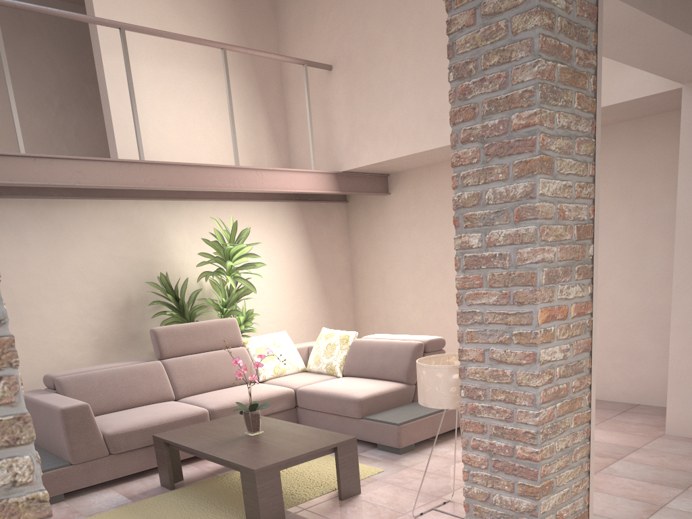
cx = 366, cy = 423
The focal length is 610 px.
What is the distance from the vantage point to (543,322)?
235 cm

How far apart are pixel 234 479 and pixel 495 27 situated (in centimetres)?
290

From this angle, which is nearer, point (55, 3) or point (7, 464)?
point (7, 464)

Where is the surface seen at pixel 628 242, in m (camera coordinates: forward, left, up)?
(4.95, -2.12, 1.46)

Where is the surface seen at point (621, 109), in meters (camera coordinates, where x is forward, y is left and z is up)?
(4.32, -1.79, 2.21)

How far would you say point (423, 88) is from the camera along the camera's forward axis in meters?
5.24

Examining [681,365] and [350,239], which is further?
[350,239]

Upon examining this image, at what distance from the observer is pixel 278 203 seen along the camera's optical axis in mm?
6568

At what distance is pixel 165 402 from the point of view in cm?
476

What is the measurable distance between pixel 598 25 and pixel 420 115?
128 inches

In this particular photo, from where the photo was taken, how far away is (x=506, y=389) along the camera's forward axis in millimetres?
2496

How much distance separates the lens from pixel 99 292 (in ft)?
17.8

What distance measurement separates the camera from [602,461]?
387 cm

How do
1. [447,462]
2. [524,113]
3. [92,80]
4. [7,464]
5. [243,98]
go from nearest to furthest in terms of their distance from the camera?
[7,464]
[524,113]
[447,462]
[243,98]
[92,80]

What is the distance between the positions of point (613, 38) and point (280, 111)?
14.8ft

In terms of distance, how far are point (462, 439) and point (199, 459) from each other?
248cm

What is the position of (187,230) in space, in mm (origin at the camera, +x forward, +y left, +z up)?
(5914, 1730, 1864)

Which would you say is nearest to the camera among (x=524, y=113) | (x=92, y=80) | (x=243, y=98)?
(x=524, y=113)

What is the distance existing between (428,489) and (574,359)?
1348mm

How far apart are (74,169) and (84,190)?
76 centimetres

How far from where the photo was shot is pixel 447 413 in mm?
4569

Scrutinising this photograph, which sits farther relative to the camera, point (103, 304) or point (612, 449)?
point (103, 304)

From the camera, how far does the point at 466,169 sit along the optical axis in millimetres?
2407
